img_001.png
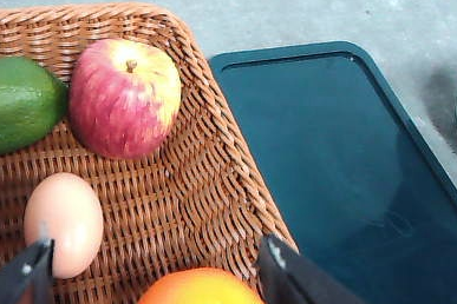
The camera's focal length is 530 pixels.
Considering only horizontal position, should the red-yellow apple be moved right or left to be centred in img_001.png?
right
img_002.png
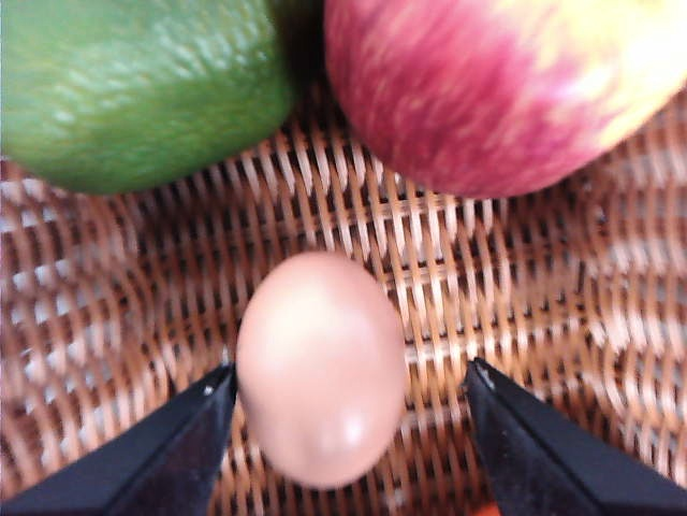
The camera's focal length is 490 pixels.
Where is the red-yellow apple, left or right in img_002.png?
right
